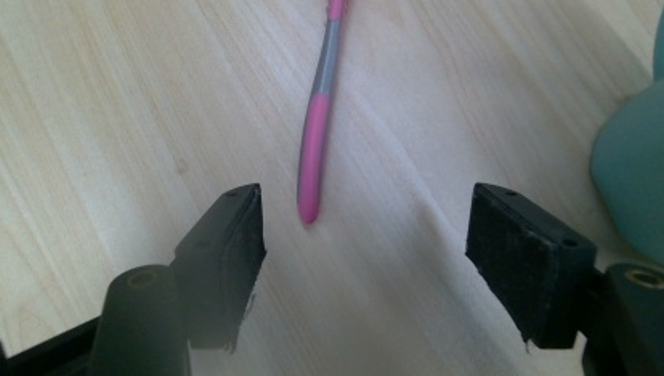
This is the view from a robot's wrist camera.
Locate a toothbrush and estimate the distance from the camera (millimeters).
(x=315, y=145), 135 mm
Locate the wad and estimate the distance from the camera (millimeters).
Can't see any wad.
